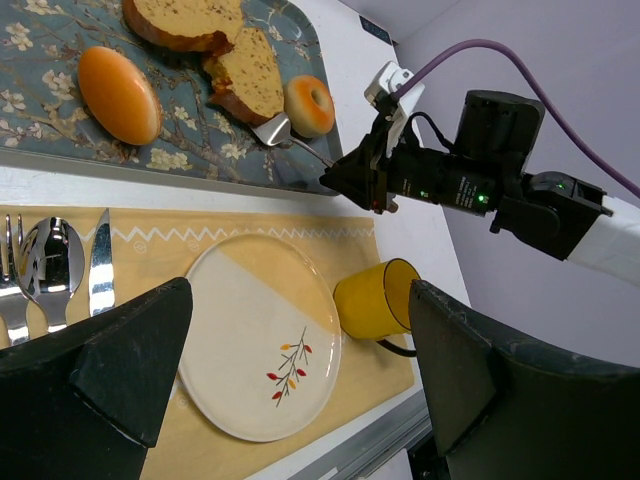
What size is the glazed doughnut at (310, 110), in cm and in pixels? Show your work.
Actual size ≈ 8.1 cm
Edge pixels: (298, 76), (318, 135)
Size in pixels = √((318 − 298)² + (135 − 76)²) = 62 px
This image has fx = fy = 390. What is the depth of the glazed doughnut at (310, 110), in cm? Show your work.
Distance from the camera = focal length × actual size / size in pixels = 390 × 8.1 / 62 = 51.0 cm
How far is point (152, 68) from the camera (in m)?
0.395
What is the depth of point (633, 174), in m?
0.642
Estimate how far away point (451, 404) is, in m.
0.103
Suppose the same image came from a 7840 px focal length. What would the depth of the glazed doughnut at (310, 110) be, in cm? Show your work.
Distance from the camera = focal length × actual size / size in pixels = 7840 × 8.1 / 62 = 1024.3 cm
